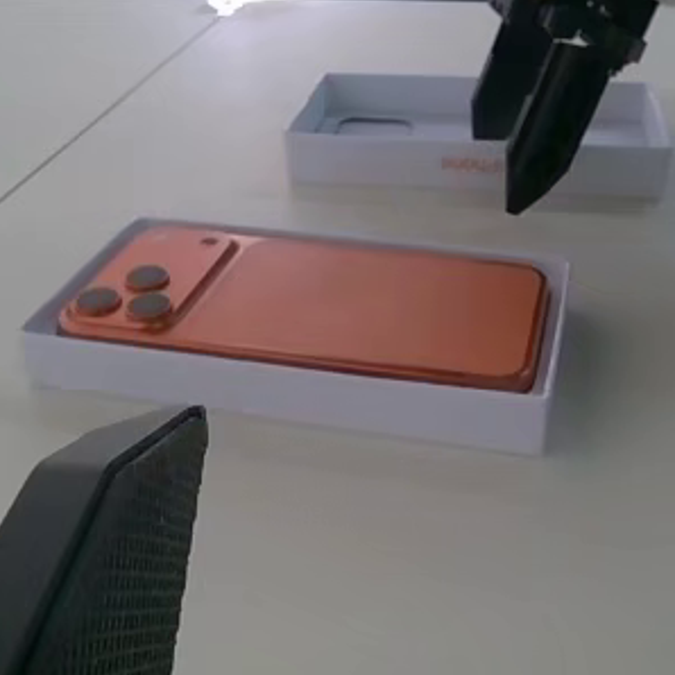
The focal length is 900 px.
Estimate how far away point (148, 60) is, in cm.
62.7
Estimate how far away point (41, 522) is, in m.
0.070
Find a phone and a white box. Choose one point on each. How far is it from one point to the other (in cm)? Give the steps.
Phone: at (399, 313), depth ~ 30.0 cm
White box: at (338, 399), depth ~ 28.0 cm
Gap across the image ~ 3.4 cm
Depth gap = 30.0 - 28.0 = 2.0 cm
Straight-line distance = sqrt(gap across the image**2 + depth gap**2) = sqrt(3.4**2 + 2.0**2) = 3.9 cm
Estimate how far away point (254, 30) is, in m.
0.686
